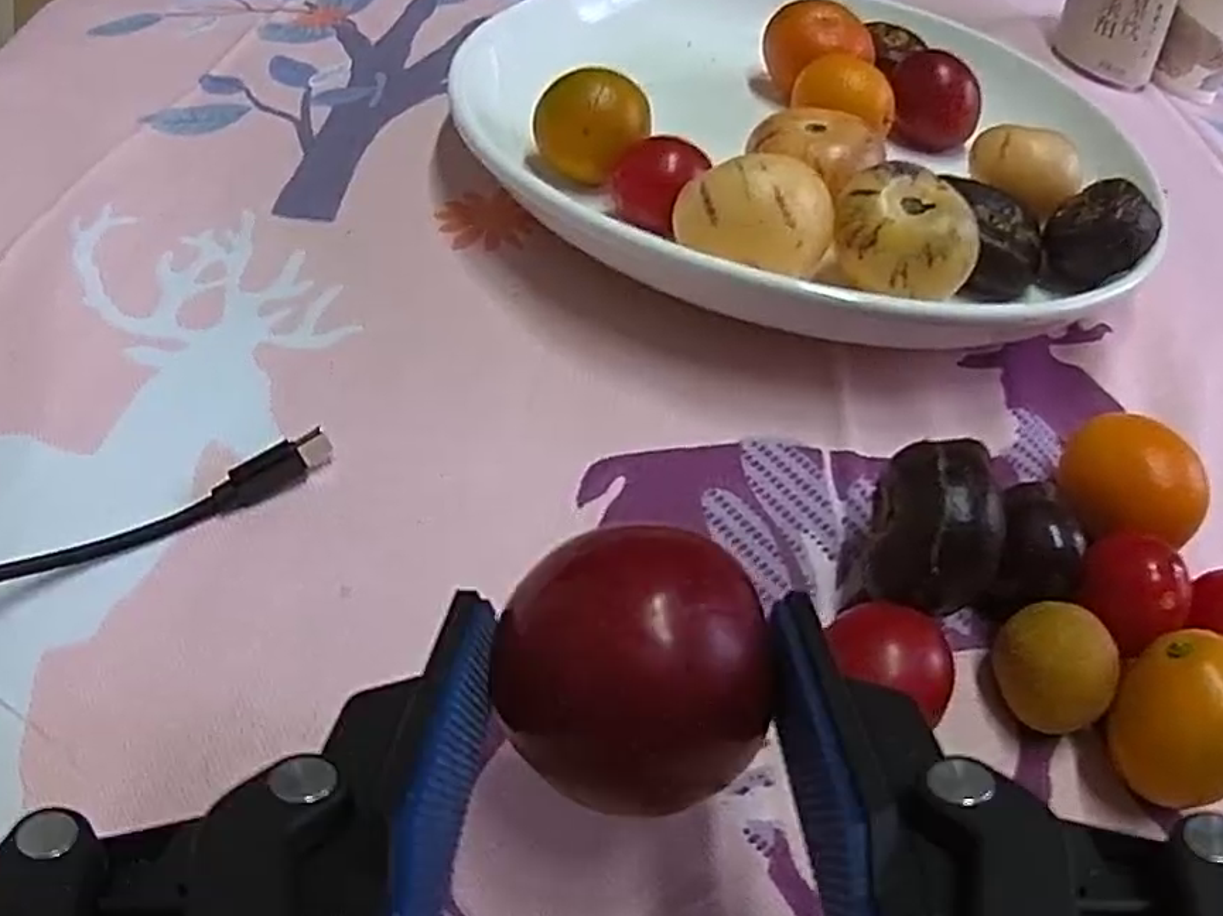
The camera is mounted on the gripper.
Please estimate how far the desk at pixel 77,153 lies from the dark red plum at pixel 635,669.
Approx. 30.1 cm
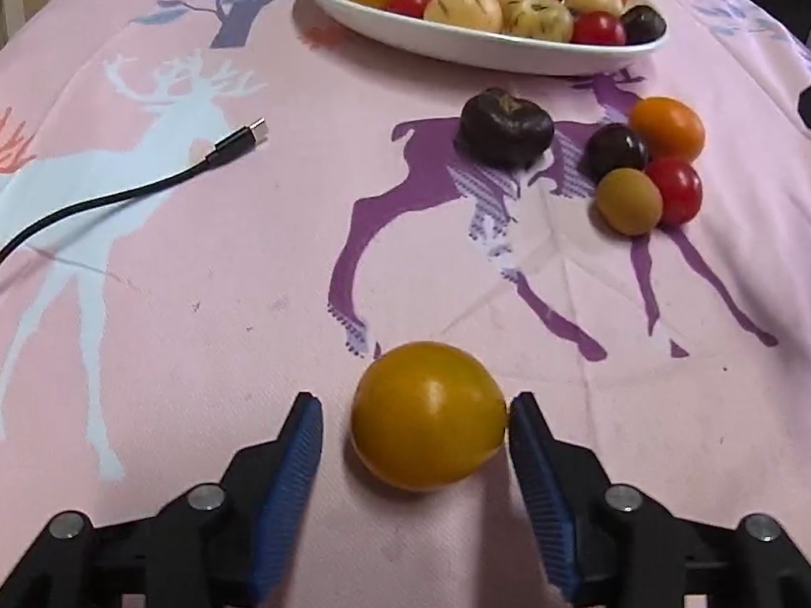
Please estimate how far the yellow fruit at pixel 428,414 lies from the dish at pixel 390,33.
Approx. 19.8 cm
